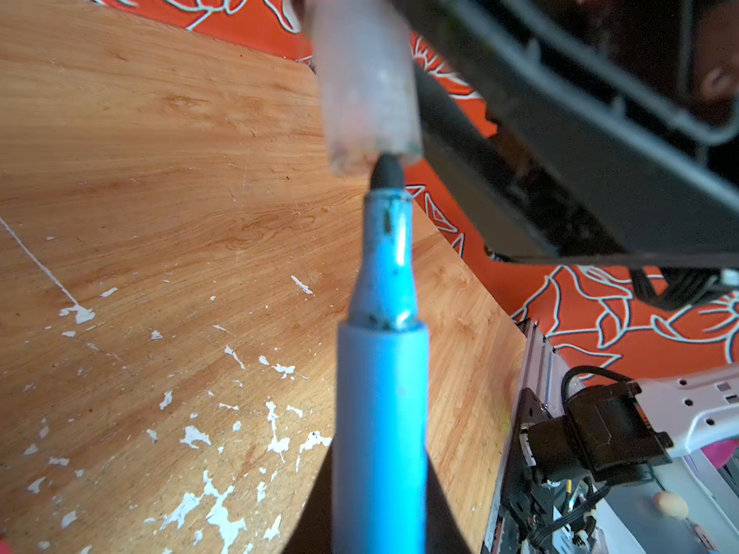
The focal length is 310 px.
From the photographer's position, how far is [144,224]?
0.867ft

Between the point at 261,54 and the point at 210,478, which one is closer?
the point at 210,478

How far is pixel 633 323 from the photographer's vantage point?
23.27 inches

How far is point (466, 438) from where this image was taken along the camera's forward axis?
1.197 ft

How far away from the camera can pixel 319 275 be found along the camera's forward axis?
359mm

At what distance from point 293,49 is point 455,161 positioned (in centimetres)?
74.5

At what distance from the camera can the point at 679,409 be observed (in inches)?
11.91

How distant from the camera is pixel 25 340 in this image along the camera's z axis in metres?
0.18

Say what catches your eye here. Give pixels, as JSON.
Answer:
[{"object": "blue pen", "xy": [379, 432]}, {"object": "cap", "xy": [365, 87]}]

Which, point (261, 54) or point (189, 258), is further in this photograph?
point (261, 54)

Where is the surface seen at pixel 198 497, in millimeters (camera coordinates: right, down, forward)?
(-106, 127, 197)

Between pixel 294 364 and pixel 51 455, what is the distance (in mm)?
153

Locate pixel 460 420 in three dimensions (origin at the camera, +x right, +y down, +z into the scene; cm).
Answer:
(10.8, 15.8, 37.4)

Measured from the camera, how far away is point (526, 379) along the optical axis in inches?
20.60

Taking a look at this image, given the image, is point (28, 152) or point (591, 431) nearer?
point (28, 152)

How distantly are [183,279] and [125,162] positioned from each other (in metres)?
0.12

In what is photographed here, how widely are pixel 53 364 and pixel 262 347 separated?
128 millimetres

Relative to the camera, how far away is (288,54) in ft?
2.13
